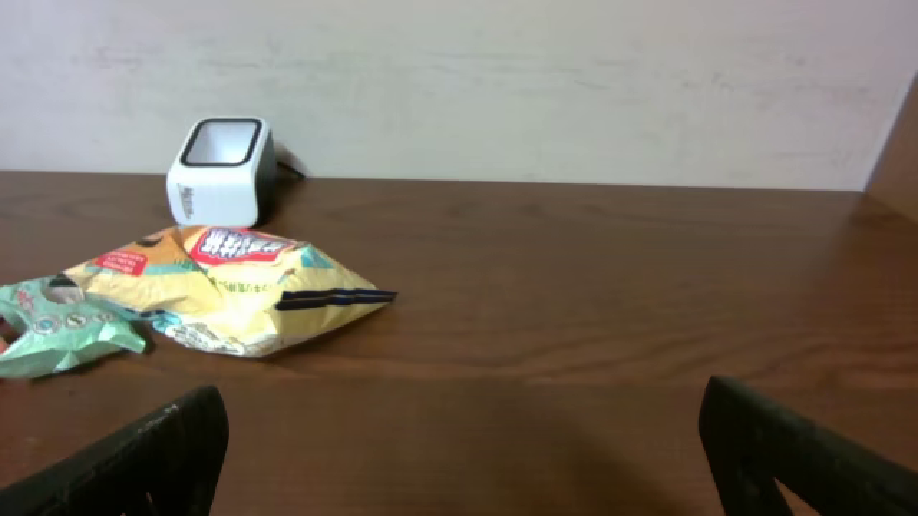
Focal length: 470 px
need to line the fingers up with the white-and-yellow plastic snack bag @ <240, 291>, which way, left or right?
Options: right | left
left
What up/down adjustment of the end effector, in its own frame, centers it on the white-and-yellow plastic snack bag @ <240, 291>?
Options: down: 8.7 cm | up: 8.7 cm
down: 8.7 cm
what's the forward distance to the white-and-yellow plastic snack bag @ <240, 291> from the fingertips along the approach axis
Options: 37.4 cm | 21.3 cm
21.3 cm
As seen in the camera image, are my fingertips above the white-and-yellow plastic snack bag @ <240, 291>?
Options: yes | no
no
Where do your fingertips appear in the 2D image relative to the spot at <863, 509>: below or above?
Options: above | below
above
